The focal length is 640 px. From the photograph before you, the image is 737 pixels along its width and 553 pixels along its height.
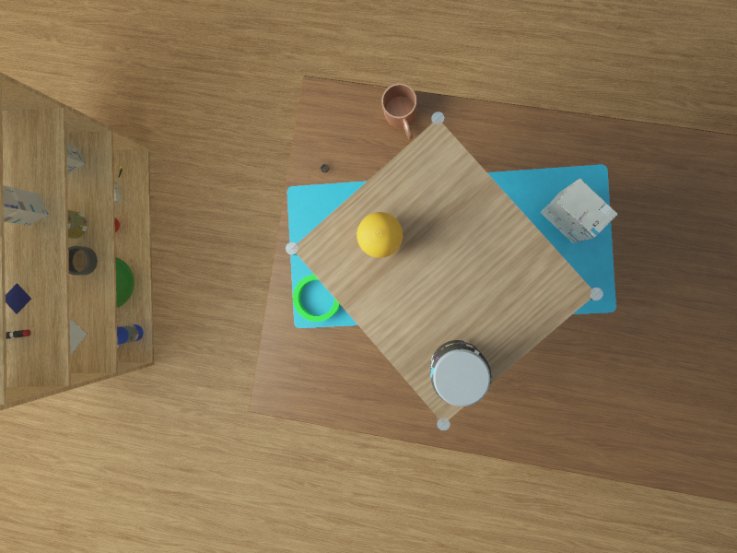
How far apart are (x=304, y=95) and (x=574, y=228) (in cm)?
61.8

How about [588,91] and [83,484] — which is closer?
[588,91]

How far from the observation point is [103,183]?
6.730 ft

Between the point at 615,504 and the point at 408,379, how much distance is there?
165.0 cm

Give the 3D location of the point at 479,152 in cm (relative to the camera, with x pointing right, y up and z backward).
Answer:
(22.9, 25.6, -132.5)

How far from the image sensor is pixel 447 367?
74.9 cm

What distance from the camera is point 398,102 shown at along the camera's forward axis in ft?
4.387

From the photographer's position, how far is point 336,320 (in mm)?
1346

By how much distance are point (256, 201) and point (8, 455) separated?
1.314 meters

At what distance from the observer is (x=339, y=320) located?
134.6 centimetres

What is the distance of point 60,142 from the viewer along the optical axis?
5.841ft

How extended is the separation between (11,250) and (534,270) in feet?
5.044

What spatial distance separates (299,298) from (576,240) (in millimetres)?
570

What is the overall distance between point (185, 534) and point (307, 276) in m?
1.444

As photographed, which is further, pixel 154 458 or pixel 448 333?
pixel 154 458

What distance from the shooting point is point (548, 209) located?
1236 millimetres

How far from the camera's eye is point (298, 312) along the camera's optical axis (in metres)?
1.329

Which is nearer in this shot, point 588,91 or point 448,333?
point 448,333

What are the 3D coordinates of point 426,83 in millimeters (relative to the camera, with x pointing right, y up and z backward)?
(204, 674, -2244)

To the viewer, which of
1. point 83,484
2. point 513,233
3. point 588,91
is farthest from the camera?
point 83,484

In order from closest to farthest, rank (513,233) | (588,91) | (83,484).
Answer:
(513,233), (588,91), (83,484)

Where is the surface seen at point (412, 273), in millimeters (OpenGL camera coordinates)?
(59, 4, -863)

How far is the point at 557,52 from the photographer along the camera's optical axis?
2.205 m
